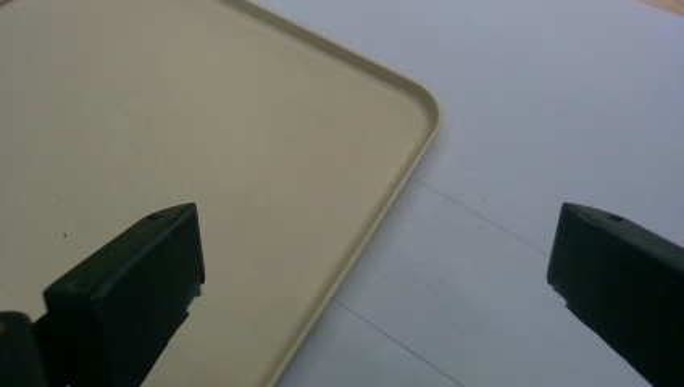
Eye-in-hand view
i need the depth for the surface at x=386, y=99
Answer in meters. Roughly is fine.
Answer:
0.26 m
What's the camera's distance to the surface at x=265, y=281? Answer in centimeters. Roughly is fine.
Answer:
20 cm
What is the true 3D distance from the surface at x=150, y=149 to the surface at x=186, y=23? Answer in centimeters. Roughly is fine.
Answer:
13 cm
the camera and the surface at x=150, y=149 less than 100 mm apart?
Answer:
No
